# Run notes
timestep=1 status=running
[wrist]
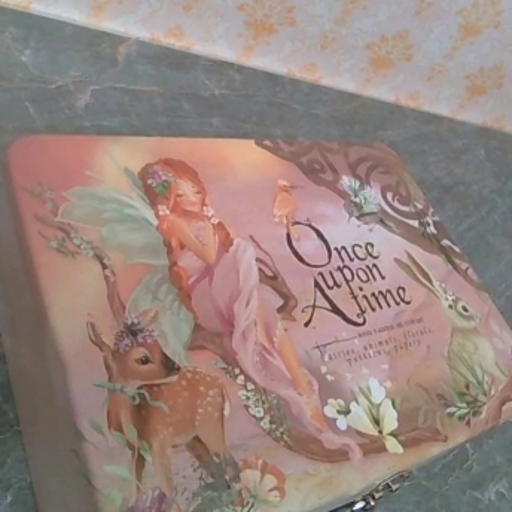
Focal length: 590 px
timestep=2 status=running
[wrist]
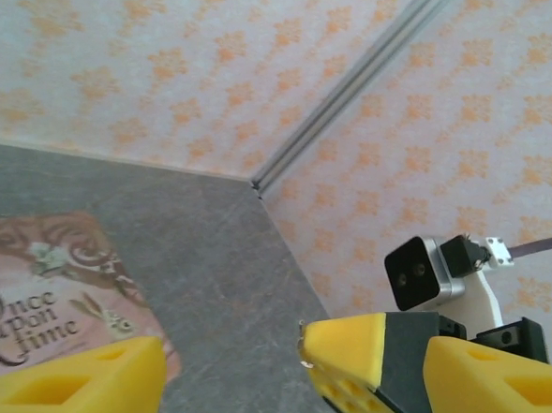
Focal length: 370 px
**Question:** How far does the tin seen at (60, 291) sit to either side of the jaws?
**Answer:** 181mm to the left or so.

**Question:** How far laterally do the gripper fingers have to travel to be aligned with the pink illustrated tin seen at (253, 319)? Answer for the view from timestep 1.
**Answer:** It comes to 6mm to the right.

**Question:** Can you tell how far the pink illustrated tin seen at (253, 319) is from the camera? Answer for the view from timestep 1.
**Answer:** Somewhere near 248mm.

